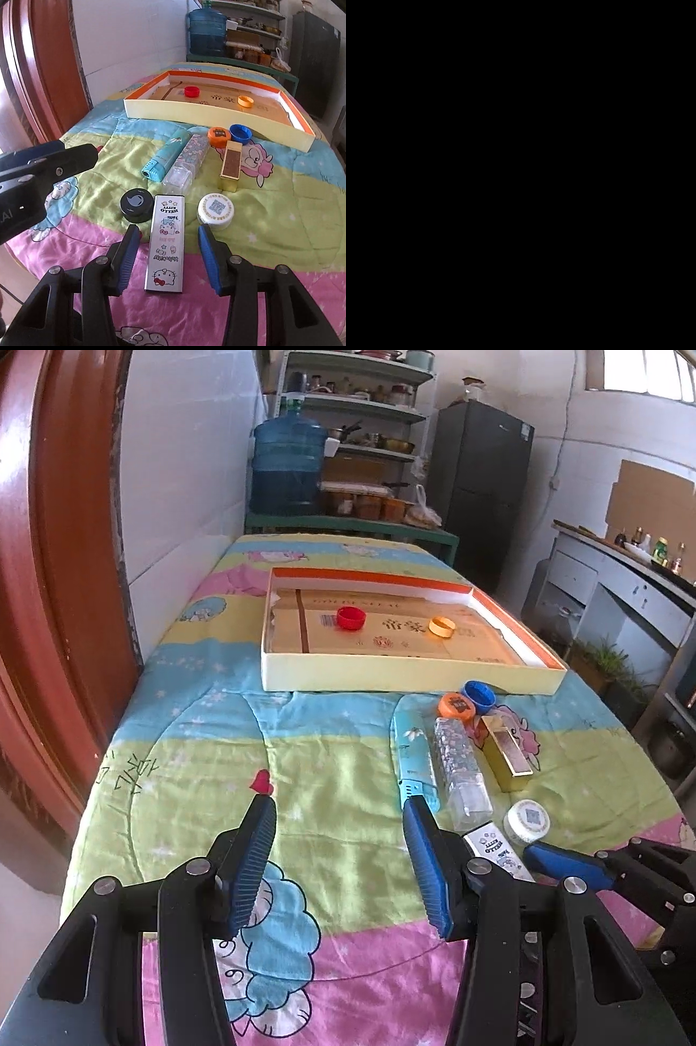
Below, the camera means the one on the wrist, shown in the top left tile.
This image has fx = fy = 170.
Question: How far away from the viewer does the black lid at (136, 205) sit? Answer in centimetres. Just the number.
Answer: 13.1

Question: What depth would a depth sensor at the camera report for the red cap at (191, 91)? Answer in centimetres. Just the number.
Answer: 28.6

Question: How long would a straight line from the black lid at (136, 205) to the tin at (166, 242) be? Answer in centimetres. Just the number.
Answer: 4.1

Question: What depth would a depth sensor at the camera report for the white jar at (216, 211)? Answer in centimetres. Just the number.
Answer: 12.2

Question: Based on this photo, what's the distance between the red cap at (191, 91) and the surface at (118, 49)? Answer in centimetres. Just the number.
Answer: 24.4

